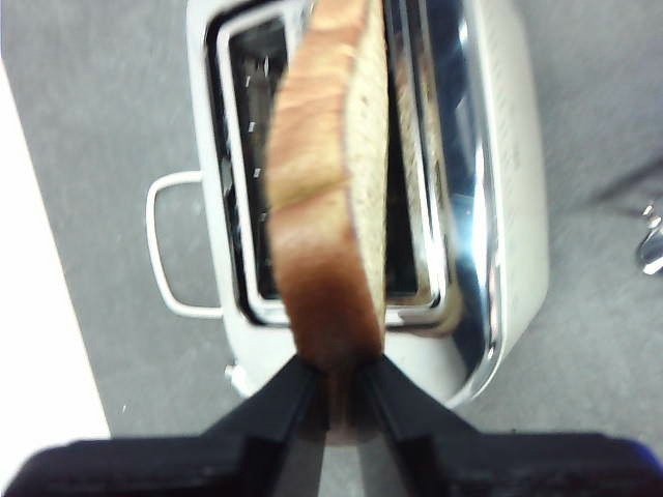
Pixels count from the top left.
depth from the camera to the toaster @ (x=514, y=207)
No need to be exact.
9 inches

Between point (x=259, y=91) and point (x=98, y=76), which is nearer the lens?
point (x=259, y=91)

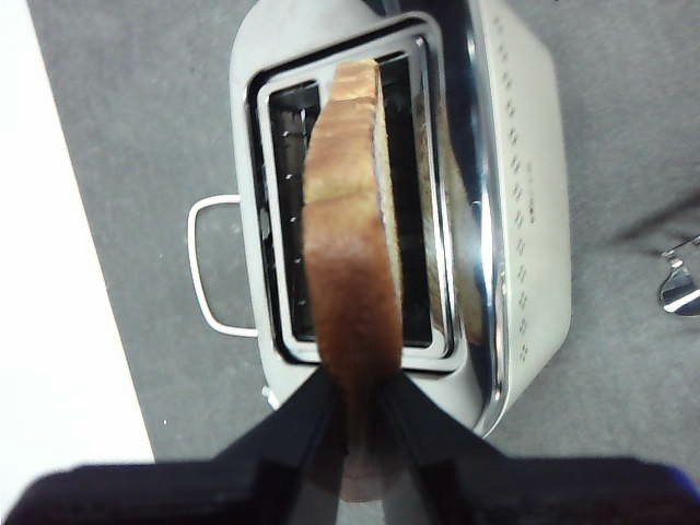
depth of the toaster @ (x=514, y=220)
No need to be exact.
9 inches

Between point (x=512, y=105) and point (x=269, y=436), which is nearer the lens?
point (x=269, y=436)

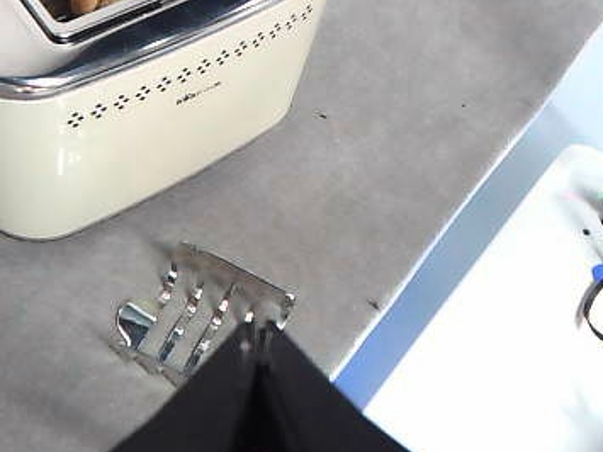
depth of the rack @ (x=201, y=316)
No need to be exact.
20 inches

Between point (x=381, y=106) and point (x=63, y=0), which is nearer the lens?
point (x=63, y=0)

